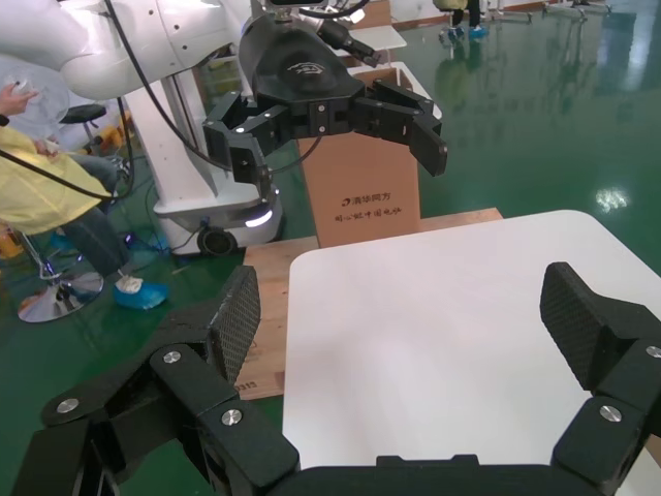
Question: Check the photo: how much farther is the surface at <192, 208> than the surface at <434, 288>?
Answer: I'd say 4.4 ft.

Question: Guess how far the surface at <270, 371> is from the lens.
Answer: The depth is 4.8 ft.

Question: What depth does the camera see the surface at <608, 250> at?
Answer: Approximately 2.4 ft.

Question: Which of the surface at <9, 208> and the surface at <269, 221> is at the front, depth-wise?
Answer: The surface at <9, 208> is the nearer one.

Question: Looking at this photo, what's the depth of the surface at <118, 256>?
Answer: 6.9 ft.

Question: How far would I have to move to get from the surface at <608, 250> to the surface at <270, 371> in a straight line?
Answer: About 3.5 ft.

